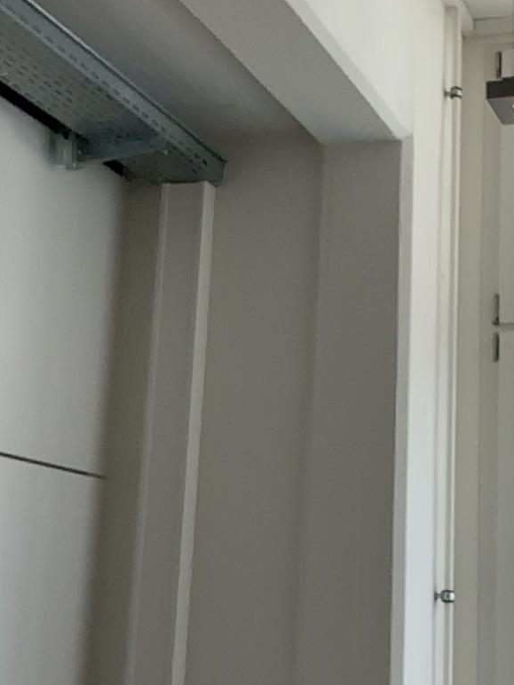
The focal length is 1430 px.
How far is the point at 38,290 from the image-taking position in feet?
11.6

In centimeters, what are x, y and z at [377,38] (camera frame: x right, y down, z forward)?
(30, -76, 354)

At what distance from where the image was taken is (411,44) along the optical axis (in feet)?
12.3

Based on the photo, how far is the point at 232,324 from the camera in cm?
375

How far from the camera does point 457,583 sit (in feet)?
12.6

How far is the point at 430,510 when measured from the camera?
368 cm

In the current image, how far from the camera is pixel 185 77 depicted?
339cm

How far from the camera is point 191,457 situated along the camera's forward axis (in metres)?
3.72

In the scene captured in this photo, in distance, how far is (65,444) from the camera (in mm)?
3669

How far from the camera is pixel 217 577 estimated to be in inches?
143

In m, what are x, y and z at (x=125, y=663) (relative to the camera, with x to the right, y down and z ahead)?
(-0.33, 0.80, 3.67)
